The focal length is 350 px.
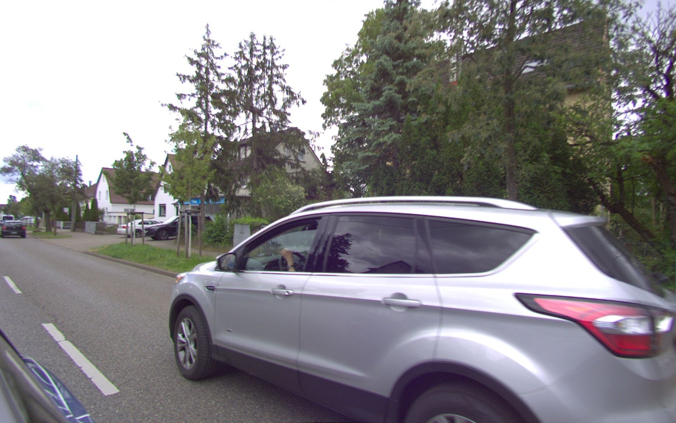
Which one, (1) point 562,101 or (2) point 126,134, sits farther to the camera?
(2) point 126,134

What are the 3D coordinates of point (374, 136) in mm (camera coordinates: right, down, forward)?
(1243, -2152, 10545)

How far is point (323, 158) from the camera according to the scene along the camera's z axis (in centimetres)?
2976

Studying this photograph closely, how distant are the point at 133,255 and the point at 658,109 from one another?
16.8m

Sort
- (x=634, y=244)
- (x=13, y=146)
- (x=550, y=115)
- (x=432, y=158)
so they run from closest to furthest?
(x=634, y=244) < (x=550, y=115) < (x=432, y=158) < (x=13, y=146)

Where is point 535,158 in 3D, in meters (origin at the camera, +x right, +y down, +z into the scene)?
(4.92, -1.21, 8.51)

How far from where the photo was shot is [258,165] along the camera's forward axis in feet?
82.3

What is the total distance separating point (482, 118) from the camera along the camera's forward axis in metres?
5.07

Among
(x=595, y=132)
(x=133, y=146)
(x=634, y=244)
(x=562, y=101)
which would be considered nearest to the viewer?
(x=634, y=244)

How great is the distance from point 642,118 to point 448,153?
3810 millimetres

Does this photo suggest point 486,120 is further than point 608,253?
Yes

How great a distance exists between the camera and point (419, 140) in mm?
9344

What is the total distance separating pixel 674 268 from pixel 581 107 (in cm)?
435

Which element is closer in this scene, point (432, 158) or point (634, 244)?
point (634, 244)

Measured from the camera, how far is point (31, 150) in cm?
3700

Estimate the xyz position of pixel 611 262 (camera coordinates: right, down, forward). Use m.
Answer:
(1.19, 0.22, 1.51)

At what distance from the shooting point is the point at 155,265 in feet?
38.0

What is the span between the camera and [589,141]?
23.8 ft

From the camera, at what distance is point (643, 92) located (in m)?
4.35

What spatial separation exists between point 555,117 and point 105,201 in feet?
230

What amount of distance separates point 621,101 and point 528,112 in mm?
1666

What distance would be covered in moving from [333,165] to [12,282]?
1040 inches

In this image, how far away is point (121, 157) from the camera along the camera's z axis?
16842mm
